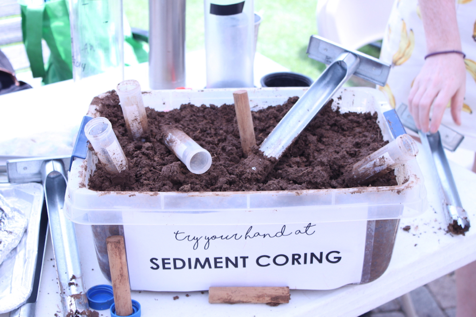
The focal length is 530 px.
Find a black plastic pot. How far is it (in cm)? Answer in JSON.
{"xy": [285, 80], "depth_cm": 93.9}
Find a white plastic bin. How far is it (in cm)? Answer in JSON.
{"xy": [253, 204], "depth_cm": 56.3}
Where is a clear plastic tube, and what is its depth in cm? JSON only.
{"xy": [385, 159], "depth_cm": 60.9}
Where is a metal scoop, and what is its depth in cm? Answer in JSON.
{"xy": [442, 173], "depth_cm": 79.5}
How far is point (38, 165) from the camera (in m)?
0.753
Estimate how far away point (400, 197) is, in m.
0.569
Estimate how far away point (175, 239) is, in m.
0.590
